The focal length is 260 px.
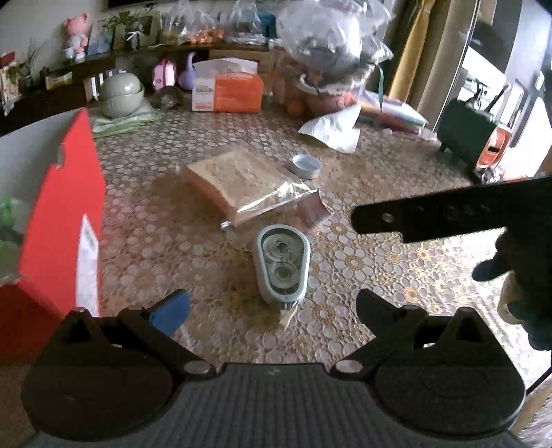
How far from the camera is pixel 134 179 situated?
28.6 cm

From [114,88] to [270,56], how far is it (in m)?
0.306

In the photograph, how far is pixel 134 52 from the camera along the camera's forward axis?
3.860 feet

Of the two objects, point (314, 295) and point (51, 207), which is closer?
point (51, 207)

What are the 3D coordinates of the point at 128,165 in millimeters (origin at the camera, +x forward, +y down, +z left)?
(304, -87, 198)

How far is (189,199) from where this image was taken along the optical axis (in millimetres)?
274

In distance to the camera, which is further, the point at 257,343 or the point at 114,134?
the point at 114,134

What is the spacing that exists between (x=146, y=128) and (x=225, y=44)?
4.317 feet

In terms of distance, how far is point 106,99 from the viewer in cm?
34.7

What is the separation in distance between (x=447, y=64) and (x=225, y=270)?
1.767 metres

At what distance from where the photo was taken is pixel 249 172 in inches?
10.94

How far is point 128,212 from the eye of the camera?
246 mm

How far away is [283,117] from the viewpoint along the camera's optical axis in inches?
18.46

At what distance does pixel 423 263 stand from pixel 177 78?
1.718 meters

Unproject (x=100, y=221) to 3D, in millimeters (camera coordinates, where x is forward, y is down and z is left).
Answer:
(225, -9, 180)

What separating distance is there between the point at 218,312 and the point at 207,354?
0.036 m

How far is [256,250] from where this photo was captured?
22.1 cm

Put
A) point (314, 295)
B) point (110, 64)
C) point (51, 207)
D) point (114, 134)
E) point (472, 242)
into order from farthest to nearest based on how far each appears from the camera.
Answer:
point (110, 64), point (114, 134), point (472, 242), point (314, 295), point (51, 207)

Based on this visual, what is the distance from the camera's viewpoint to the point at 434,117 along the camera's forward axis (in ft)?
4.366

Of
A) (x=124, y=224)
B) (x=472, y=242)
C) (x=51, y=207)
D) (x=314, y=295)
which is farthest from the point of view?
(x=472, y=242)

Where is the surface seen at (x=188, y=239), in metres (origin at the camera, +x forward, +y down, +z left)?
(0.235, 0.010, 0.081)

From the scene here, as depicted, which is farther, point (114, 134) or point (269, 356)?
point (114, 134)

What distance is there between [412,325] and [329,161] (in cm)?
33.0
